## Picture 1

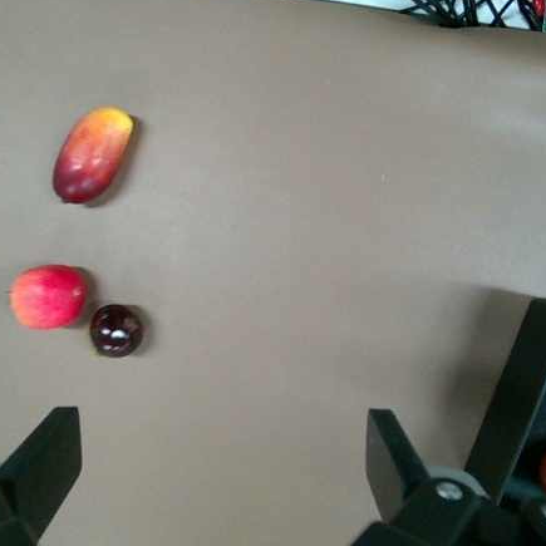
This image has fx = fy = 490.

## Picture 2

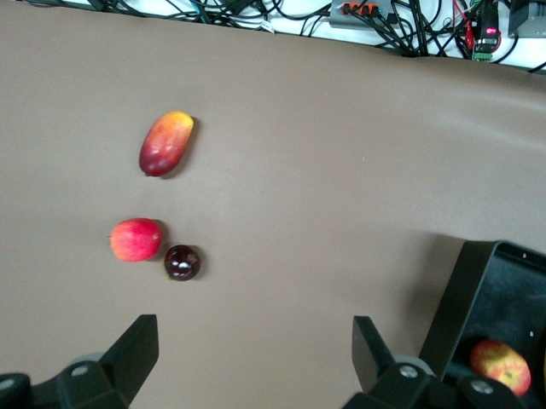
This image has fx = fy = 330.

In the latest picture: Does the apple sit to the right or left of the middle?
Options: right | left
left
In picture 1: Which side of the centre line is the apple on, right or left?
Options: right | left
left
